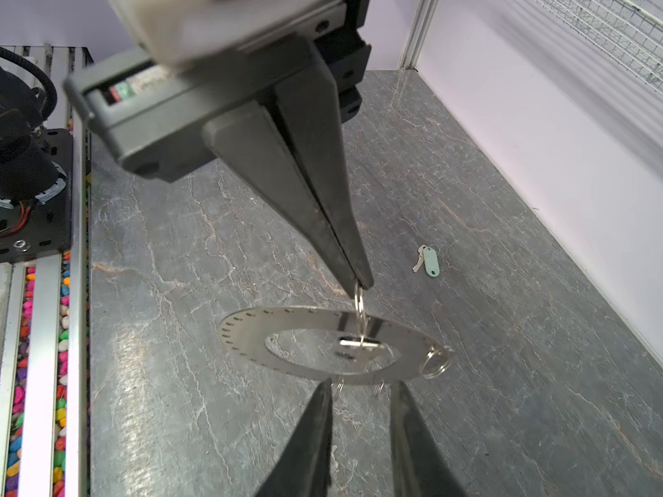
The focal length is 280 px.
Q1. How far should the hand move laterally to line up with the green-tagged key at column 429, row 254 in m?
A1. right by 0.110 metres

Q2. Moving forward 0.2 metres along where it's aimed, does the hand stay short of the green-tagged key at column 429, row 254? Write 1 for yes and 0 for no.
A2. 1

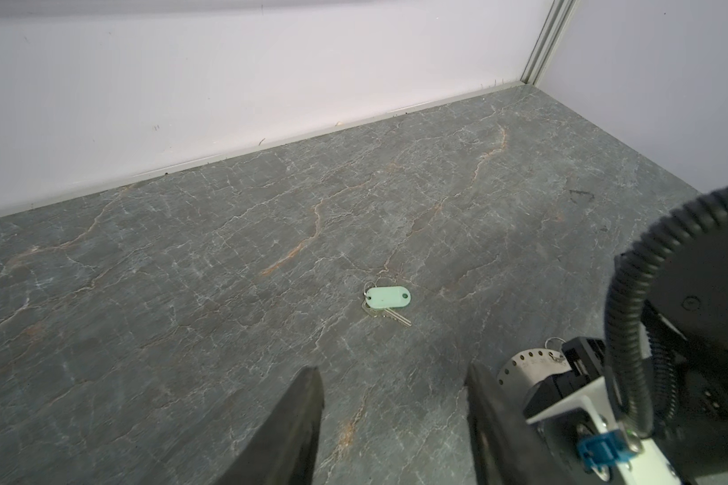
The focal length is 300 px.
Q3. Moving forward 0.1 metres along where it's aimed, does the hand stay short of the pale green oblong plastic tag at column 388, row 296? Write 1 for yes and 0 for no.
A3. 1

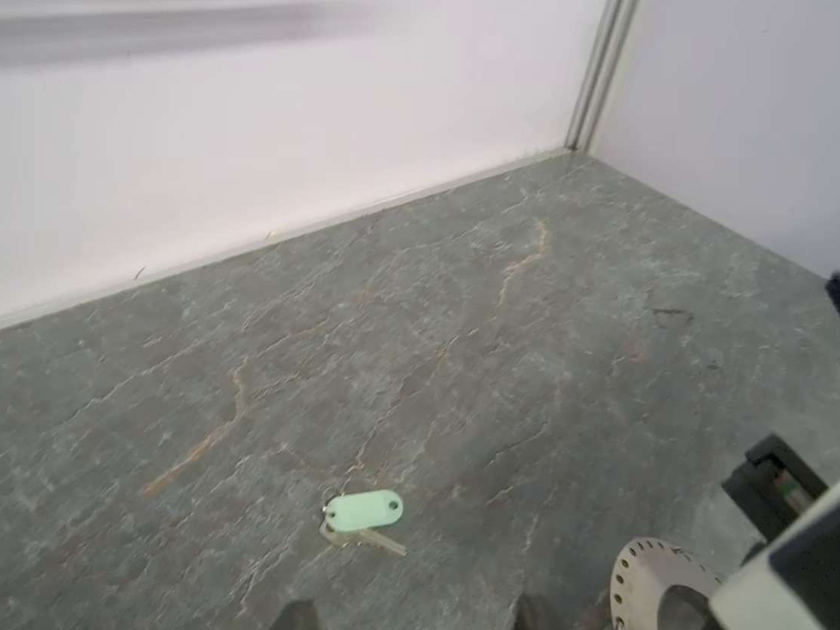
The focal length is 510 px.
Q4. Moving forward 0.38 metres along where it's aimed, does the hand stay short of the pale green oblong plastic tag at column 371, row 508? Write 1 for yes and 0 for no.
A4. 0

